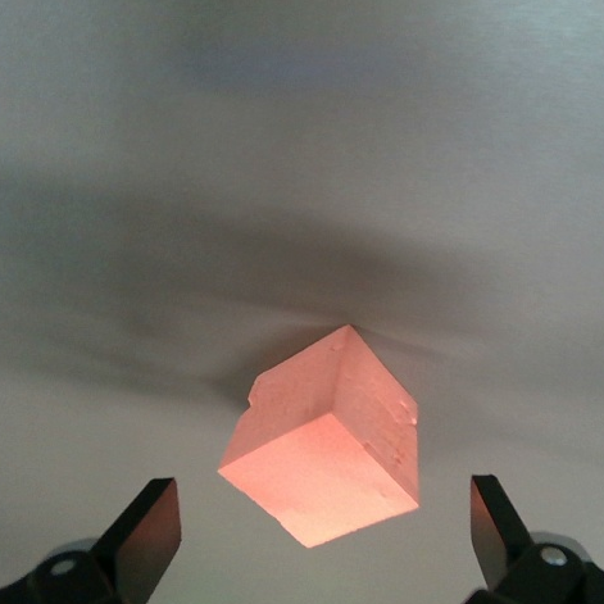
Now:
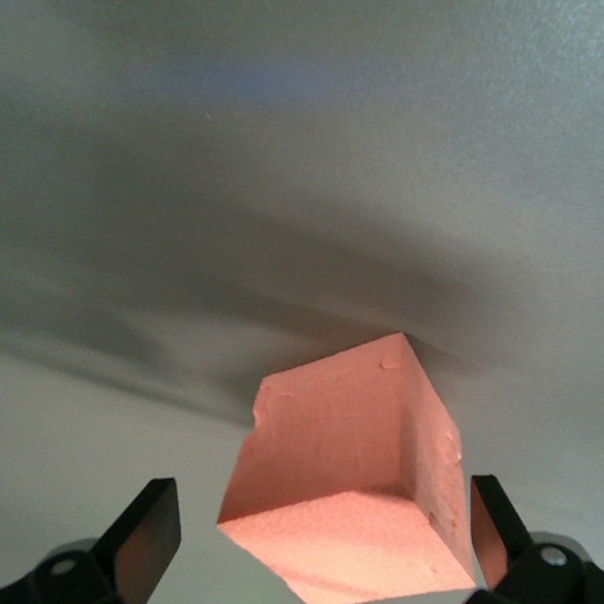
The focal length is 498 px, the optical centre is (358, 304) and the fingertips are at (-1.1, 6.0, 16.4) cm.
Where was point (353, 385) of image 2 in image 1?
[312, 365]
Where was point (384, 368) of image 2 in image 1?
[333, 350]
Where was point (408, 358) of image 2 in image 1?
[354, 342]
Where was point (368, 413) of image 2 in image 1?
[320, 378]
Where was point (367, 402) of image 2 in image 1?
[321, 371]
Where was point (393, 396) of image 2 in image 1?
[336, 366]
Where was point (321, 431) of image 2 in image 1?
[287, 396]
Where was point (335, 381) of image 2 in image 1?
[302, 365]
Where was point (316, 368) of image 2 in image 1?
[291, 361]
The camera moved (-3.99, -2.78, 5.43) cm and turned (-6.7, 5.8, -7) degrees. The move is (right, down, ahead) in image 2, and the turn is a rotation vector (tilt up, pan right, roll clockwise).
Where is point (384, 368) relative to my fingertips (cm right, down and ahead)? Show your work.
Same point in image 1: (333, 350)
Lens distortion: small
Corrected for the turn = (333, 350) rotated by (6.7, -5.8, 7) degrees = (280, 285)
Parallax in x = 280 - 384 = -104 px
Pixels from centre = 280 - 358 = -78 px
Depth = (focal length * move right - pixels from centre * move ahead) / parallax = (498 * (-3.99) - (-78) * 5.43) / (-104) = (-1987.02 - (-423.54)) / (-104) = -1563.48 / (-104) = 15.0 cm
Right of the camera = (x - centre x) * depth / focal length = (384 - 358) * 15.0 / 498 = 0.8 cm
Down from the camera = (y - centre y) * depth / focal length = (368 - 304) * 15.0 / 498 = 1.9 cm
Offset = (right, down, depth) - fingertips = (0.8, 1.9, 15.0) - (-1.1, 6.0, 16.4) = (1.9, -4.1, -1.4) cm
Between the fingers? no
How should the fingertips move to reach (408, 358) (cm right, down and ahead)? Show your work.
Same point in image 1: (354, 342)
Lens distortion: small
Corrected for the turn = (354, 342) rotated by (6.7, -5.8, 7) degrees = (302, 280)
Parallax in x = 302 - 408 = -106 px
Pixels from centre = 302 - 358 = -56 px
Depth = (focal length * move right - pixels from centre * move ahead) / parallax = (498 * (-3.99) - (-56) * 5.43) / (-106) = (-1987.02 - (-304.08)) / (-106) = -1682.94 / (-106) = 15.9 cm
Right of the camera = (x - centre x) * depth / focal length = (408 - 358) * 15.9 / 498 = 1.6 cm
Down from the camera = (y - centre y) * depth / focal length = (358 - 304) * 15.9 / 498 = 1.7 cm
Offset = (right, down, depth) - fingertips = (1.6, 1.7, 15.9) - (-1.1, 6.0, 16.4) = (2.7, -4.3, -0.5) cm
Between the fingers? no
